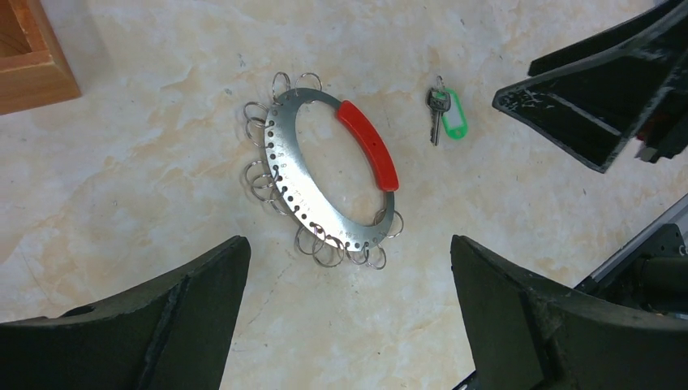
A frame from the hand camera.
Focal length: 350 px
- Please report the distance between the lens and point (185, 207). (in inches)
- Point (185, 207) sits about 9.0in away.
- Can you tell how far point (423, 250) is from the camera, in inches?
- Close to 11.9in.
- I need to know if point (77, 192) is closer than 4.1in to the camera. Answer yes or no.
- no
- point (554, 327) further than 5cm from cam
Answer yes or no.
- yes
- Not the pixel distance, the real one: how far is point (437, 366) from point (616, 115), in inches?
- Best guess: 9.1in.
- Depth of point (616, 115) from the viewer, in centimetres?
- 18.6cm or so.
